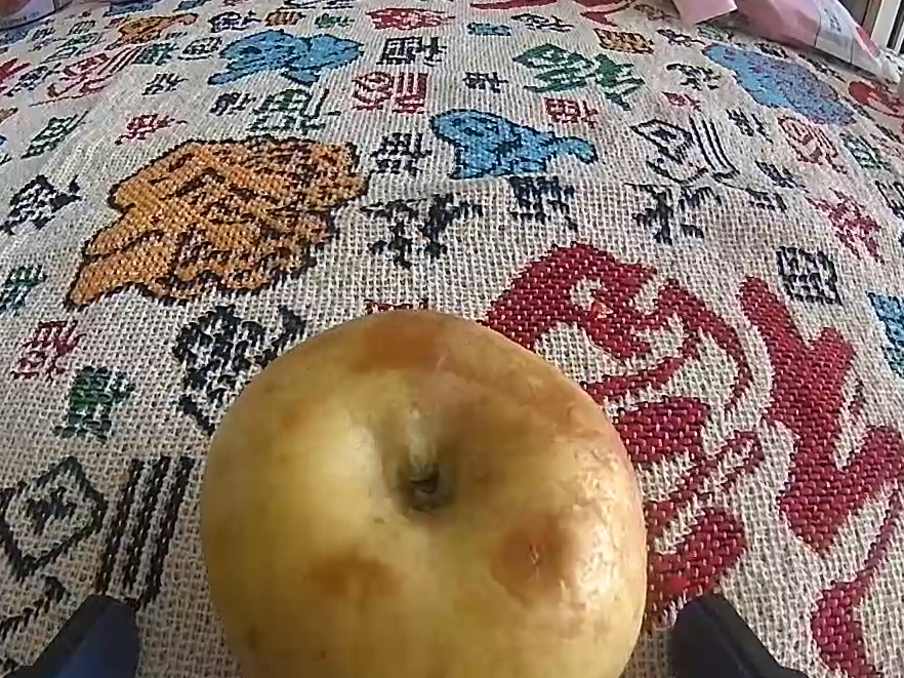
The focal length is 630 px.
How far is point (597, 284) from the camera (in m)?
0.164
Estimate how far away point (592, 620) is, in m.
0.076
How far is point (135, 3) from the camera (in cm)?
35.3
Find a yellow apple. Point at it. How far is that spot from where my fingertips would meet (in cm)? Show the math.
Where the fingertips would meet: pixel (406, 593), depth ~ 12.9 cm
Yellow apple: pixel (423, 512), depth ~ 8.3 cm
Forward = object depth - fingertip depth = 8.3 - 12.9 = -4.6 cm
Right of the fingertips ~ 0.2 cm
Down from the fingertips ~ -2.4 cm
Straight-line distance = sqrt(forward**2 + right**2 + down**2) = sqrt((-4.6)**2 + 0.2**2 + (-2.4)**2) = 5.2 cm
